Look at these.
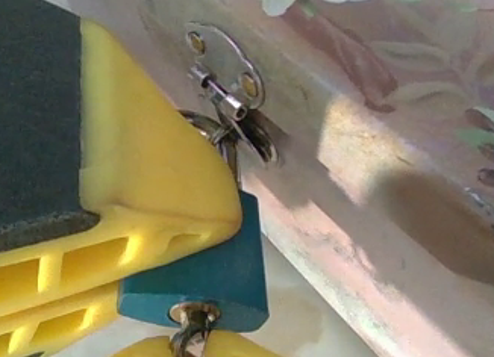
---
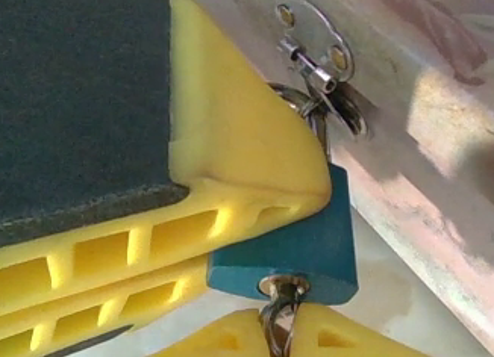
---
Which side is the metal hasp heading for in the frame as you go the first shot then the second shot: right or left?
right

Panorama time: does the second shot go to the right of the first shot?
no

